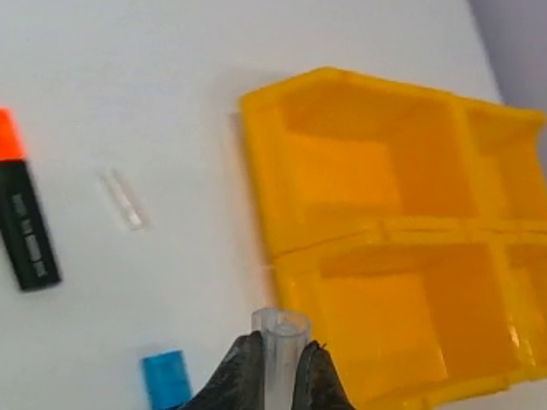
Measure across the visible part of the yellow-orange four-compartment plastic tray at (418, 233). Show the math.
True size: about 23.9 cm
Edges: (375, 76), (466, 397)
Apparent size = sqrt((466 - 375)^2 + (397 - 76)^2) = 334 px
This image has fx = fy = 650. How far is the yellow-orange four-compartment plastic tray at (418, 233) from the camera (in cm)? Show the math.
Depth = focal length * true size / apparent size = 650 * 23.9 / 334 = 46.5 cm
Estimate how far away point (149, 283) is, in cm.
40.7
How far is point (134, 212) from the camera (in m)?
0.41
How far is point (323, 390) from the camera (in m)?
0.11
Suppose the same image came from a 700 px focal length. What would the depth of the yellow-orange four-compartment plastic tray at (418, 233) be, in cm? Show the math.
Depth = focal length * true size / apparent size = 700 * 23.9 / 334 = 50.1 cm
